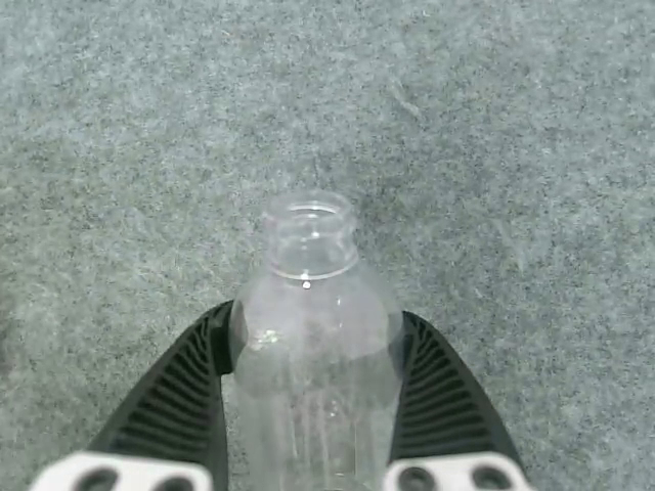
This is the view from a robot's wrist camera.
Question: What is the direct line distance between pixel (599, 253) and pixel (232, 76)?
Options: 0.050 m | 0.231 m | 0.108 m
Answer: 0.231 m

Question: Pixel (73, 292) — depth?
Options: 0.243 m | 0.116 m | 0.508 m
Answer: 0.243 m

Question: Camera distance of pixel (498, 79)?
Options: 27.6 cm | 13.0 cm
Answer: 27.6 cm

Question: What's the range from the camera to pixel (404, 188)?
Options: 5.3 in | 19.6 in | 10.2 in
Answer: 10.2 in

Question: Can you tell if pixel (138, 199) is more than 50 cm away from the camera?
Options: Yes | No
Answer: No

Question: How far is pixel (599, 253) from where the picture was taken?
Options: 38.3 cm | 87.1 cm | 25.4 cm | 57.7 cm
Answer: 25.4 cm

